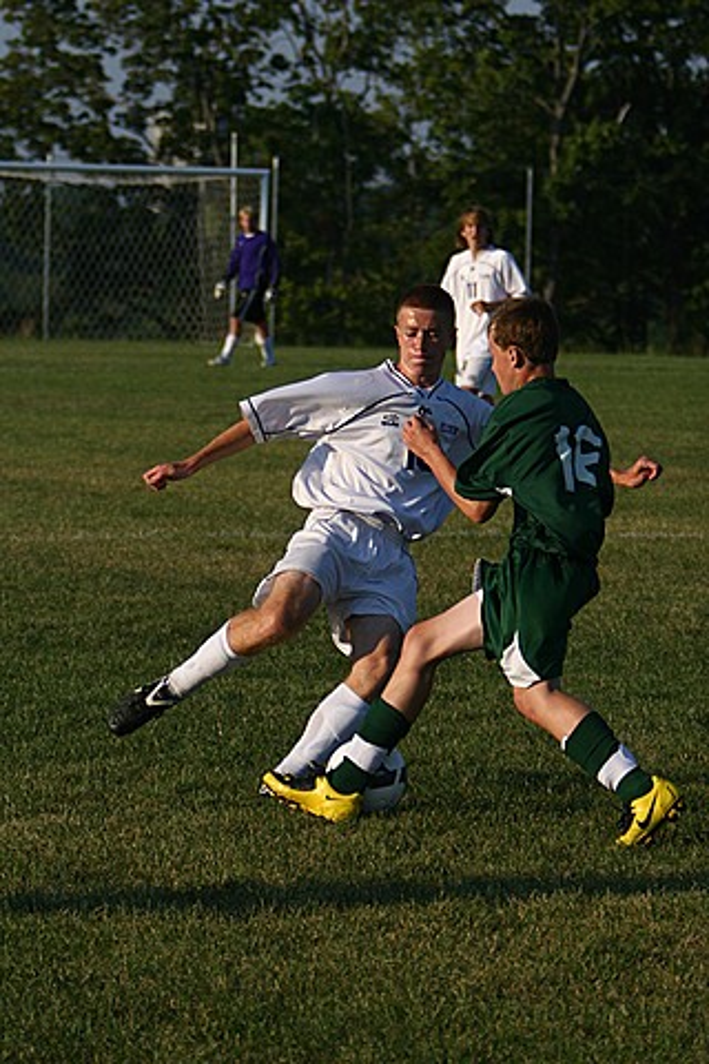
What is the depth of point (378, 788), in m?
11.094
